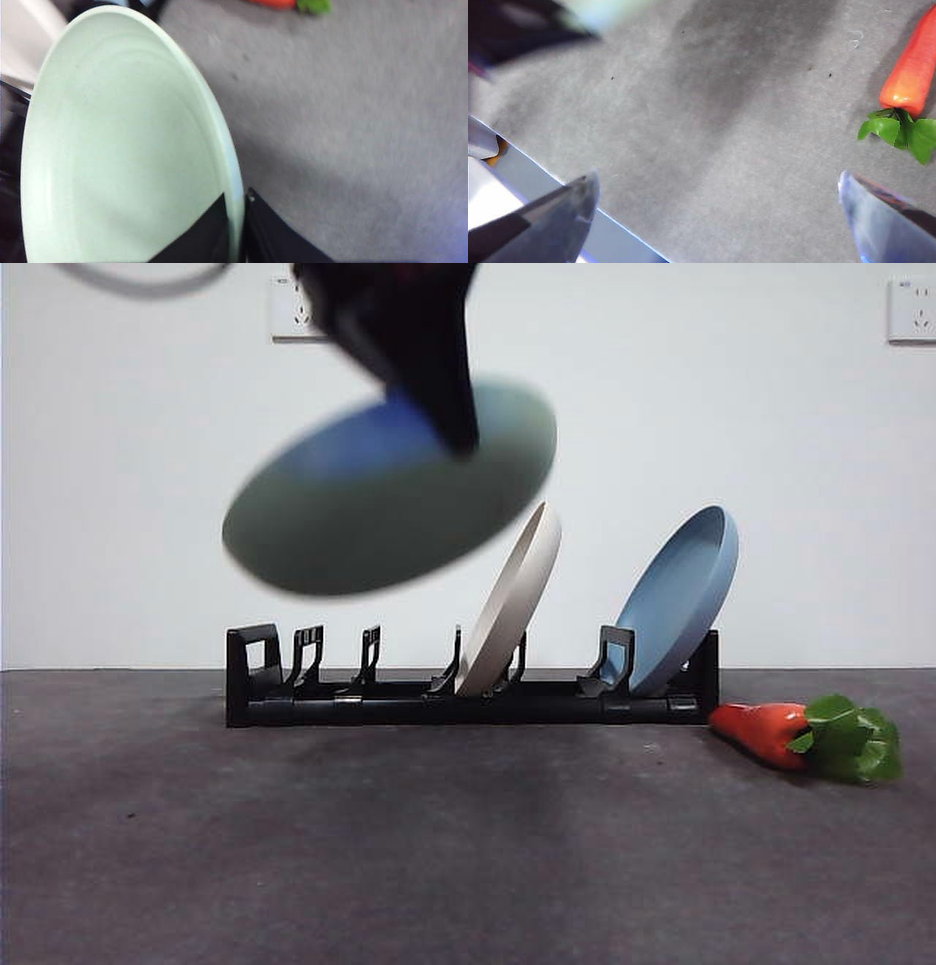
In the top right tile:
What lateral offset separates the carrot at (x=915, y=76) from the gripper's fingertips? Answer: Roughly 17.9 cm right for the carrot at (x=915, y=76).
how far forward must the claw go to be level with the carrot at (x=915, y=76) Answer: Close to 20.0 cm.
